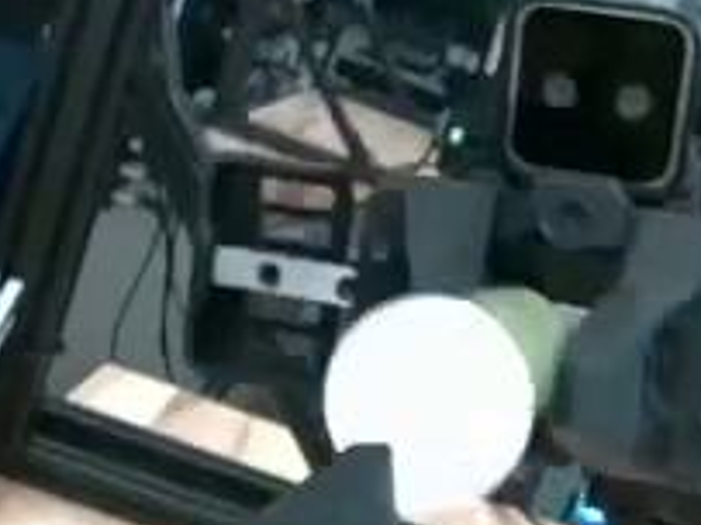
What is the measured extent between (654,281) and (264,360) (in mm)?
106

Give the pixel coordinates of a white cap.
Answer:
[429,398]

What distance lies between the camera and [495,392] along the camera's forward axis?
143mm

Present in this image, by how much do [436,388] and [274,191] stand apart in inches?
5.67

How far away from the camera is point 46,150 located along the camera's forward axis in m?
0.574

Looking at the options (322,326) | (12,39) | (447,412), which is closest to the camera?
(447,412)

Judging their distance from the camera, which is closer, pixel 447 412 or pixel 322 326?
pixel 447 412

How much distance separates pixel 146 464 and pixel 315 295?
1.309 ft

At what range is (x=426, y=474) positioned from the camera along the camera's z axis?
14.6 cm

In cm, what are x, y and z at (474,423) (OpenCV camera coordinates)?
(1.6, 2.1, 14.4)

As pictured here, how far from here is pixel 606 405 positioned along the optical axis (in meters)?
0.190

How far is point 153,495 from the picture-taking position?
61.8cm

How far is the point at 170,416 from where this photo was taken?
2.436 feet

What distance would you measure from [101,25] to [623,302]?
40.1cm

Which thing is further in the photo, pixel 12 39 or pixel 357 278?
pixel 12 39

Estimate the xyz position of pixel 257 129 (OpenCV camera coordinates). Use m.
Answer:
(-0.137, -0.204, 1.794)

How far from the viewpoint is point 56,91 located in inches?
22.37

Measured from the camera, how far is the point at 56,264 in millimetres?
589
